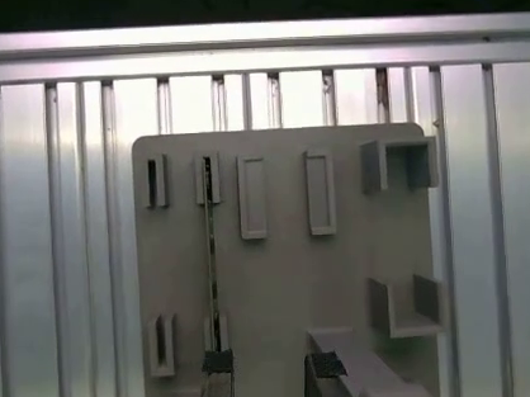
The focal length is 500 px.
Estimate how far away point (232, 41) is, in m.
0.362
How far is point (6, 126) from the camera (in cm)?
35.5
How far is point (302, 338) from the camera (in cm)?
35.0
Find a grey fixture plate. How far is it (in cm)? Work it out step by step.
Location: (310, 227)
Edge pixels: (141, 291), (432, 274)
Span in the image = √((432 - 141)² + (291 - 274)²) = 291 px
True span ≈ 20.5 cm
Distance = focal length · true span / span in the image = 500 · 20.5 / 291 = 35.2 cm
